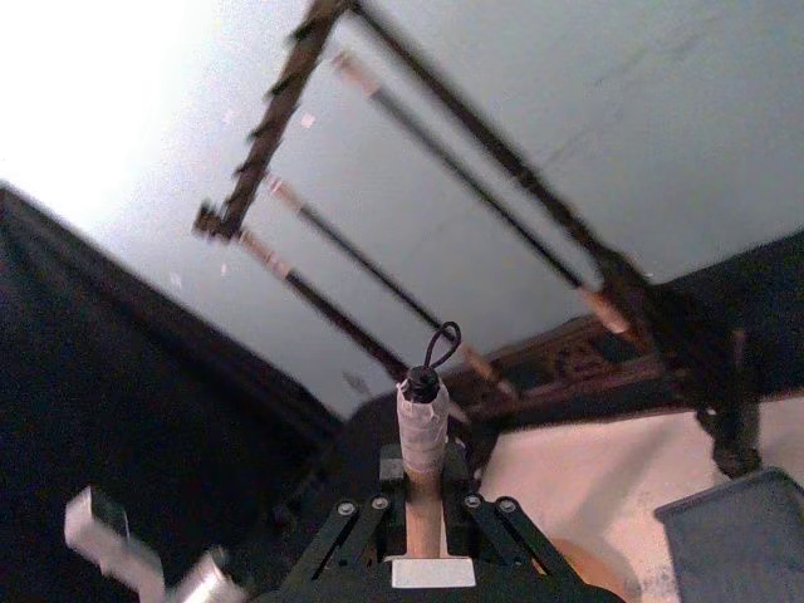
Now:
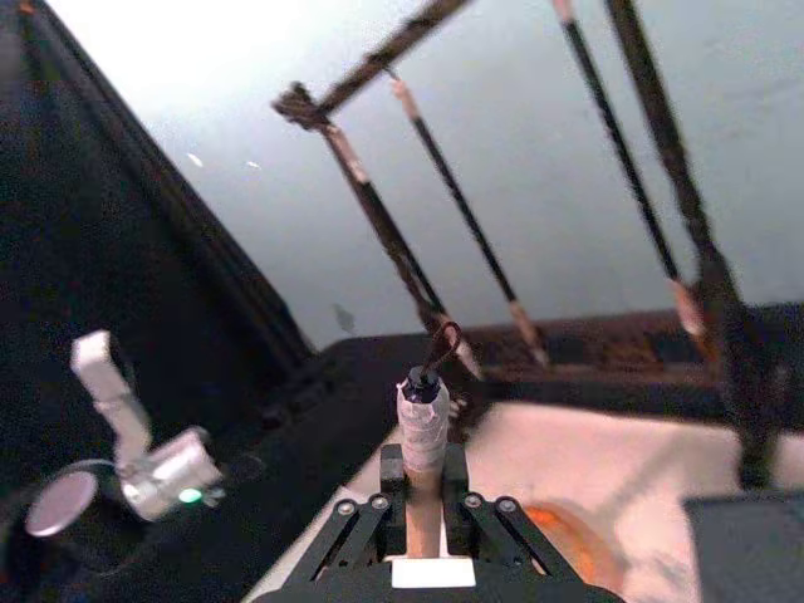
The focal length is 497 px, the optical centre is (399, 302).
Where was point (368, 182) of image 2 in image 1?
[291, 271]
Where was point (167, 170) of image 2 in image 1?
[155, 297]
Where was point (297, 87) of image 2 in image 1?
[202, 207]
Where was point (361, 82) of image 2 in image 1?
[247, 191]
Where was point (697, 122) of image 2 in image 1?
[580, 114]
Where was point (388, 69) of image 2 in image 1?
[267, 172]
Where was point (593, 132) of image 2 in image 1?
hidden
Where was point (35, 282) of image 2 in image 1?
[62, 441]
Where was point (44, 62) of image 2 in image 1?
[21, 239]
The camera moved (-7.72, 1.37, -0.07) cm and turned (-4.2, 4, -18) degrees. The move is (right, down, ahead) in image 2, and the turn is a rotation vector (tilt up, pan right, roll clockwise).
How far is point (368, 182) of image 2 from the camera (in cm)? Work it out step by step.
Match in image 1: (291, 271)
Lens distortion: small
Without the rotation = (291, 271) rotated by (4.2, -4, 18) degrees = (275, 196)
Disparity in x = 275 - 368 = -93 px
Pixels from centre = 275 - 399 = -124 px
Depth = (focal length * move right - pixels from centre * move ahead) / disparity = (497 * (-7.72) - (-124) * (-0.07)) / (-93) = (-3836.84 - 8.68) / (-93) = -3845.52 / (-93) = 41.3 cm
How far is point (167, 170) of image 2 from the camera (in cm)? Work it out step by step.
Match in image 1: (155, 297)
Lens distortion: small
Without the rotation = (155, 297) rotated by (4.2, -4, 18) degrees = (129, 176)
Disparity in x = 129 - 167 = -38 px
Pixels from centre = 129 - 399 = -270 px
Depth = (focal length * move right - pixels from centre * move ahead) / disparity = (497 * (-7.72) - (-270) * (-0.07)) / (-38) = (-3836.84 - 18.9) / (-38) = -3855.74 / (-38) = 101.5 cm
